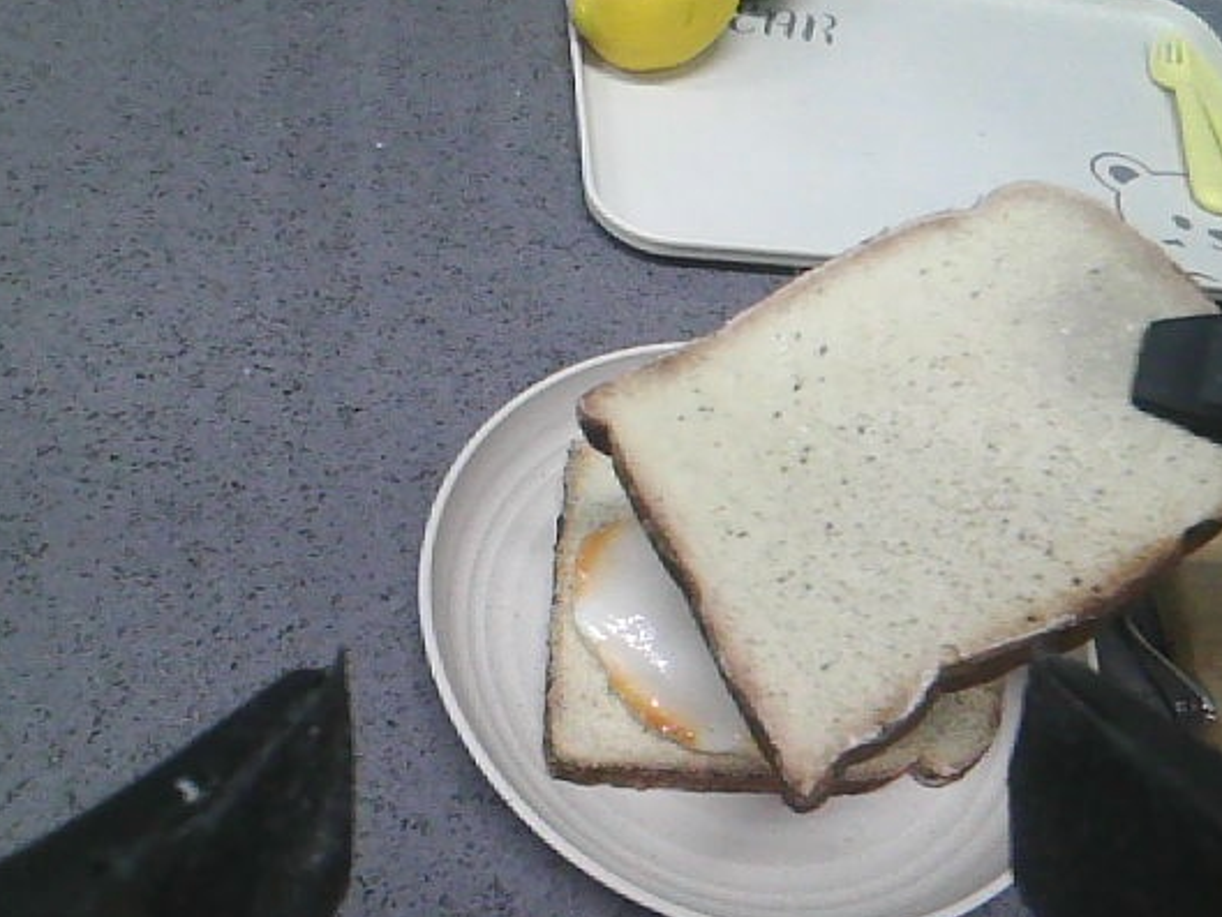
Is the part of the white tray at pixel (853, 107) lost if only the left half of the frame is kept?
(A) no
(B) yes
B
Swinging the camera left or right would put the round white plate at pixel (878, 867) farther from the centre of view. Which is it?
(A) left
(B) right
A
